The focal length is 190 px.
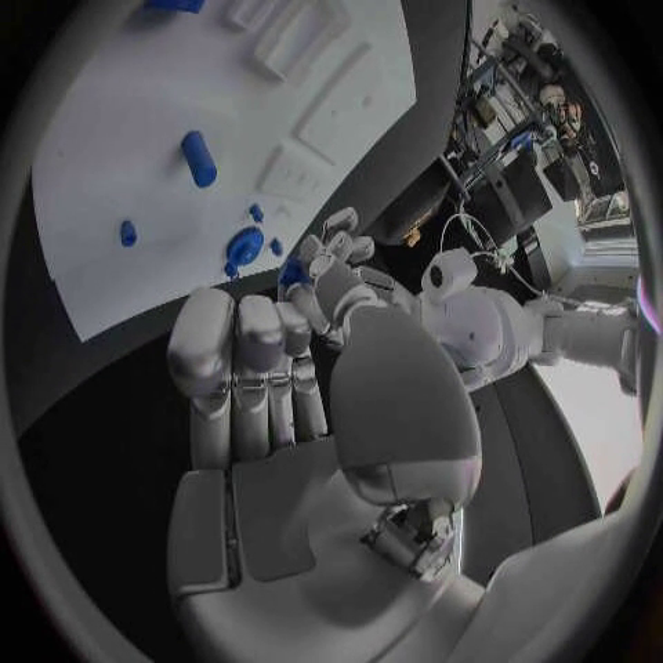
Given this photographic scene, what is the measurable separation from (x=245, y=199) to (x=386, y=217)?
116.5 centimetres

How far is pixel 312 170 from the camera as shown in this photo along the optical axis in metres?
0.210

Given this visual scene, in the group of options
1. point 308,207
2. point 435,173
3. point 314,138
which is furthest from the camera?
point 435,173

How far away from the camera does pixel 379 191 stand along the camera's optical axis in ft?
1.376

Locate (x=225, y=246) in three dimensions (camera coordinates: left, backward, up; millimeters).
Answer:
(138, -222, 93)

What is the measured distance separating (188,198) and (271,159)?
0.090 m

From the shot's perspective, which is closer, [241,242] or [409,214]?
[241,242]

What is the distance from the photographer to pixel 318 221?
1.172 feet

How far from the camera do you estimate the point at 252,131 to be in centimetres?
11.8

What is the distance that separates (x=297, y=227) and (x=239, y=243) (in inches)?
5.02

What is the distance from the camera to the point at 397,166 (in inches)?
13.78

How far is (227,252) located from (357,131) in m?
0.223

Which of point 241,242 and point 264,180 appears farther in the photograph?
point 241,242

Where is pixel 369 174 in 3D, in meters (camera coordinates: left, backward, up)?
(-0.087, -0.319, 0.254)

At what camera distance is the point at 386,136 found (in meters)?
0.232

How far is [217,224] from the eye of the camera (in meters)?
0.180

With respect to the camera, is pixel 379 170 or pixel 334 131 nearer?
pixel 334 131

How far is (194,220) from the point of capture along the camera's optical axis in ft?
0.488

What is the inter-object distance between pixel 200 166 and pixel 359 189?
0.354 m

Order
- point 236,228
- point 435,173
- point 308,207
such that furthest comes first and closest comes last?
point 435,173
point 308,207
point 236,228

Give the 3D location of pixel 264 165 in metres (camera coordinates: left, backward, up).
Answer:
(0.065, -0.159, 0.141)

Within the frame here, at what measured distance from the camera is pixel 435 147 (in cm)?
35.5

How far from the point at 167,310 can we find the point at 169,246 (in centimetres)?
11.7
